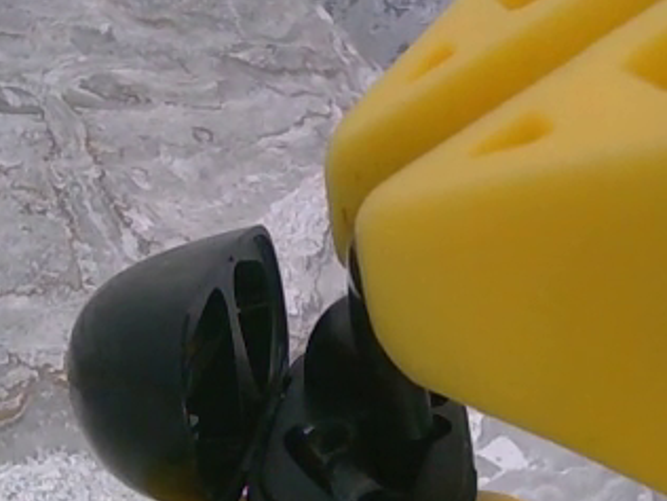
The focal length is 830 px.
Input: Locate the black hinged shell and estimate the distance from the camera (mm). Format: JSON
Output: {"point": [155, 375], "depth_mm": 67}
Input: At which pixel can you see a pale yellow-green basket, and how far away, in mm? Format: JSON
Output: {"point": null, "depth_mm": null}
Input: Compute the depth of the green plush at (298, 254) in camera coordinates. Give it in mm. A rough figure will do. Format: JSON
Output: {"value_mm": null}
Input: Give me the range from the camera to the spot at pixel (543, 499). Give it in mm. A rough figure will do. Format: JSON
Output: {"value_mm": 431}
